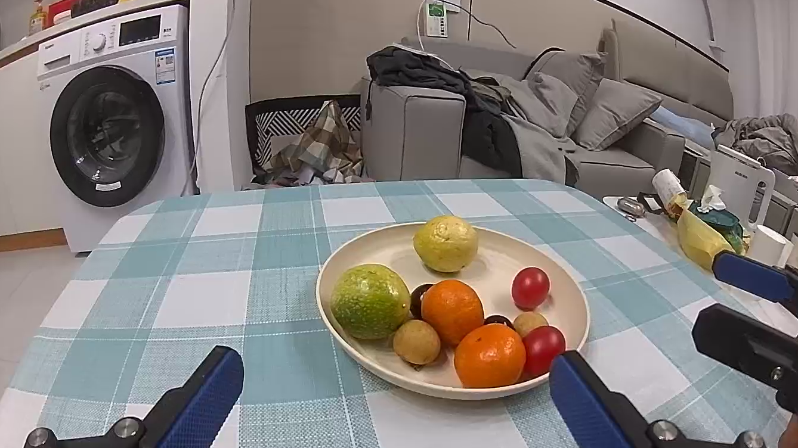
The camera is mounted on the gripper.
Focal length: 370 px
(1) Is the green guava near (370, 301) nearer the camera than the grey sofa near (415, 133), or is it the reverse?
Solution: green guava
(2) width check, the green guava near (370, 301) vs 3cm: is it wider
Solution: yes
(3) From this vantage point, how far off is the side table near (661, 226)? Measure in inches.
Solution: 27.1
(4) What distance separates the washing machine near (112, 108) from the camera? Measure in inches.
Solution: 39.2
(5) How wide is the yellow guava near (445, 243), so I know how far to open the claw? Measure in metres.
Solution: 0.050
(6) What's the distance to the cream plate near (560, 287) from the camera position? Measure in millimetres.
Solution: 275
